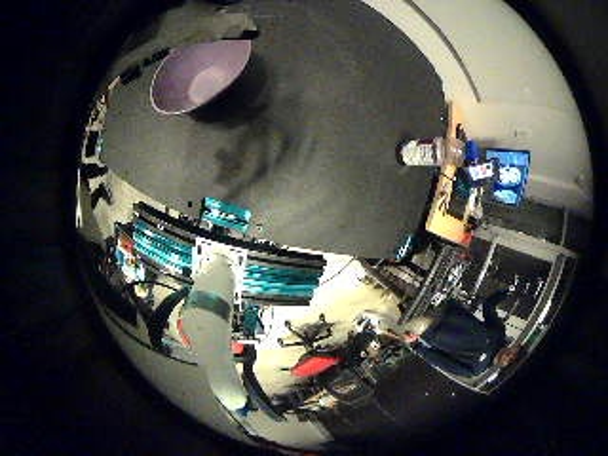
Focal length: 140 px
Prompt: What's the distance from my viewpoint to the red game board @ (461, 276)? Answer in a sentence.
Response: I don't see a red game board.

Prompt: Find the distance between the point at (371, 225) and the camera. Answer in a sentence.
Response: The estimated depth of the point at (371, 225) from the camera is 364 millimeters.

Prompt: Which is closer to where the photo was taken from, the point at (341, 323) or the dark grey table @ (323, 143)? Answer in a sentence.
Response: Of the point at (341, 323) and the dark grey table @ (323, 143), nearest the camera position is the dark grey table @ (323, 143).

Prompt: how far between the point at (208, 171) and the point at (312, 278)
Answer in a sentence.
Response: From the point at (208, 171) to the point at (312, 278) it is 419 millimeters.

